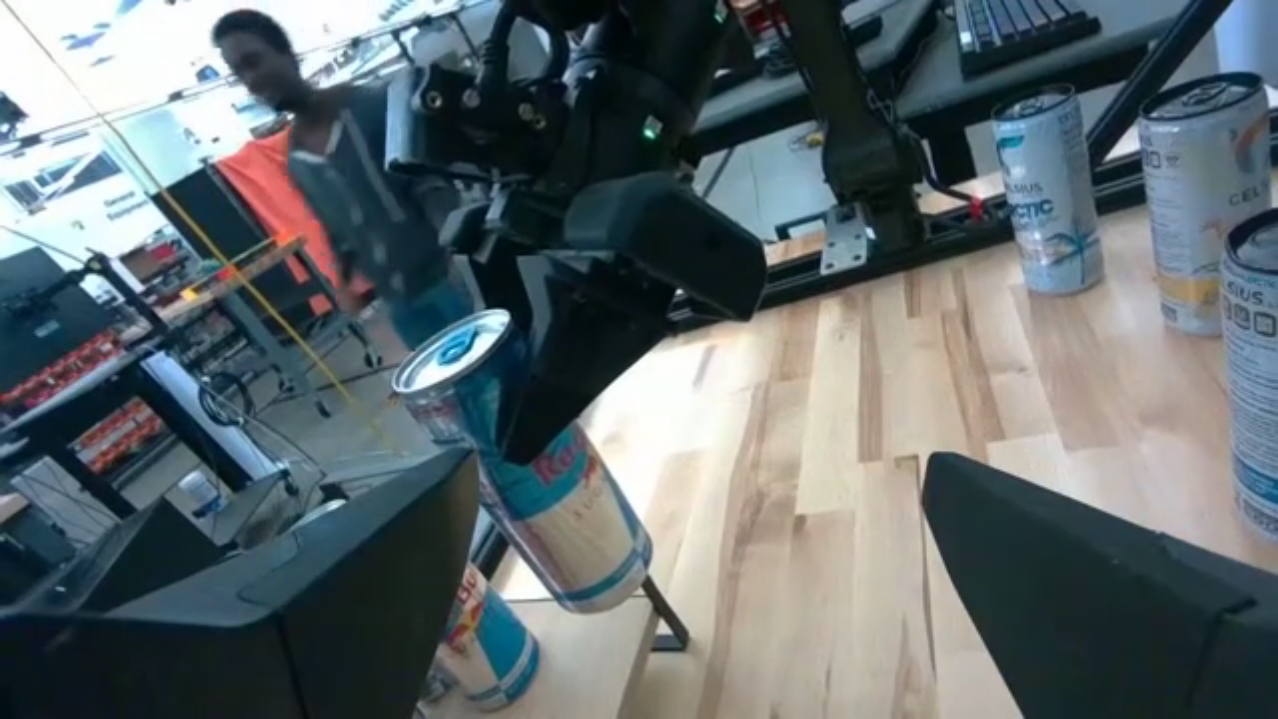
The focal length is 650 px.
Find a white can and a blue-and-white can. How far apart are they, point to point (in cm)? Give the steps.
White can: at (1245, 266), depth ≈ 24.8 cm
Blue-and-white can: at (556, 506), depth ≈ 25.8 cm
Gap in the image plane ≈ 28.4 cm
Depth gap = 25.8 - 24.8 = 1.0 cm
Distance = sqrt(gap in the image plane^2 + depth gap^2) = sqrt(28.4^2 + 1.0^2) = 28.4 cm
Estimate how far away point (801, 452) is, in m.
0.516
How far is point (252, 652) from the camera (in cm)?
5.4
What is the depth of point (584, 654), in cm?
38.9
